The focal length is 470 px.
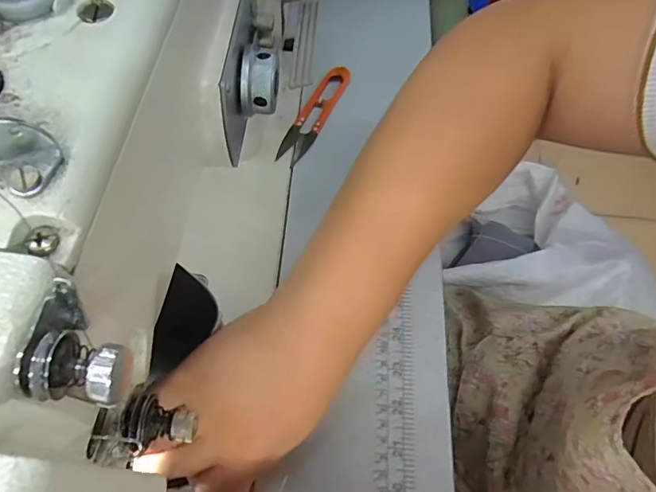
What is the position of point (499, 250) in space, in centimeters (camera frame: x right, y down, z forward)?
(39.5, 1.0, 112.7)

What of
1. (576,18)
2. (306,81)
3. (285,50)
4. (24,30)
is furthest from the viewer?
(285,50)

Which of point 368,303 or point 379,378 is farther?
point 379,378

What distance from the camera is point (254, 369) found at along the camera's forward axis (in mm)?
243

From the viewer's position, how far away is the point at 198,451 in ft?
0.799

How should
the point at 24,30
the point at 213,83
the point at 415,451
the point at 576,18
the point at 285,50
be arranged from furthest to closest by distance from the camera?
the point at 285,50 > the point at 415,451 > the point at 576,18 > the point at 213,83 > the point at 24,30

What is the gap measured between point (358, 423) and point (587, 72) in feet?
0.795

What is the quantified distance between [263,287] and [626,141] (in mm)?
250

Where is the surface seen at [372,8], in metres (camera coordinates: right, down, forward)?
(0.050, -0.272, 0.547)

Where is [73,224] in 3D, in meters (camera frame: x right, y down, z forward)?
(-0.069, -0.006, 0.124)

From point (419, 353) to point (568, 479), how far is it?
12.0cm

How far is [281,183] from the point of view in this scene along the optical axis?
0.405 meters

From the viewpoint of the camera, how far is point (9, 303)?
108 millimetres

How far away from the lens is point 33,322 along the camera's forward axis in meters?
0.109

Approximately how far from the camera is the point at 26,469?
8.1cm

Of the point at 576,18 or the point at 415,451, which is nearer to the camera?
the point at 576,18

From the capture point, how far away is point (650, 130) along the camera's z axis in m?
0.242

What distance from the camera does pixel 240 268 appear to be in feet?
1.199

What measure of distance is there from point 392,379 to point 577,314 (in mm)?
290

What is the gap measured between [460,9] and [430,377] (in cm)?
47.1

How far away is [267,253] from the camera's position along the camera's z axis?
0.381 metres

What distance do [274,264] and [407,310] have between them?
0.358ft

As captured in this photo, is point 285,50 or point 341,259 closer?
point 341,259
